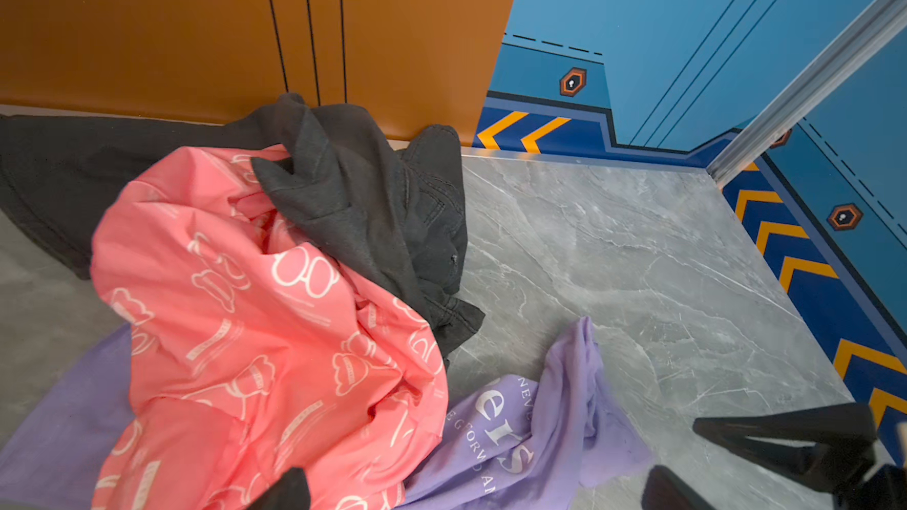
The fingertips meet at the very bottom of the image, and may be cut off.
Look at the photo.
Q: How should the jaws travel relative to themselves to get to the black garment at (374, 203) in cm? Reply in plain English.
A: 8.7 cm left, 1.8 cm up and 23.3 cm forward in the gripper frame.
Q: distance gripper fingertips→the pink garment at (288, 369) in cm? Tell me briefly.
A: Looks like 21.6 cm.
Q: Is the lavender cloth at (534, 440) positioned to the left or right of the gripper in this frame? Tell me briefly.
A: Pretty sure it's right.
Q: Distance the end effector must still advance to draw even with the lavender cloth at (534, 440) in cm? Tell me briefly.
A: The lavender cloth at (534, 440) is 15.6 cm ahead.
